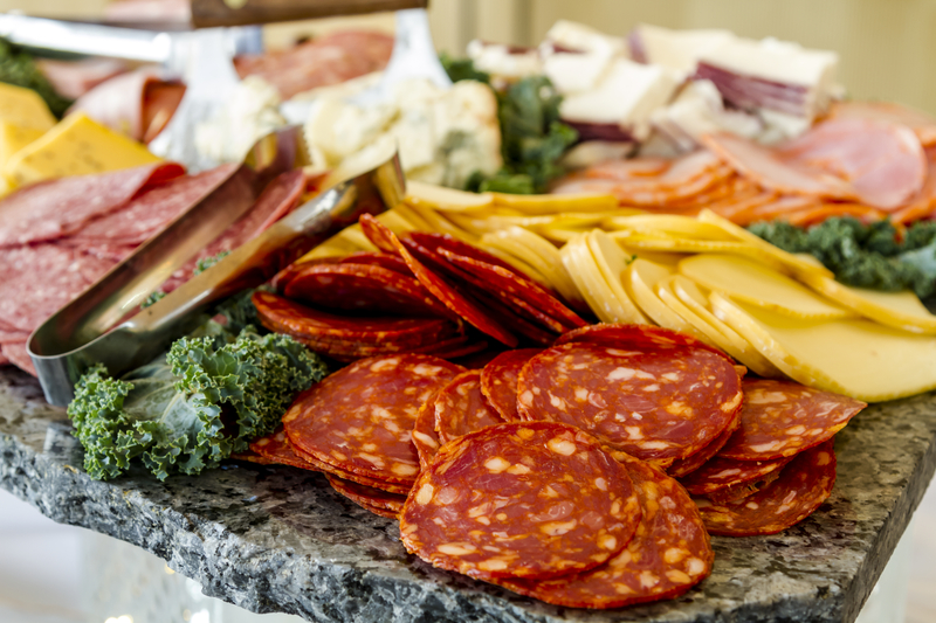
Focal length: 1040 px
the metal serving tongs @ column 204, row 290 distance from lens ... 40.9 centimetres
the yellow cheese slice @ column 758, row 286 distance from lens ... 44.8 centimetres
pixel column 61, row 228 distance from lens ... 47.3 centimetres
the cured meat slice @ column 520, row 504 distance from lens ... 31.2 centimetres
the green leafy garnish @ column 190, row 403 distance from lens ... 36.8 centimetres
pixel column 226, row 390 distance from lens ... 36.9 centimetres
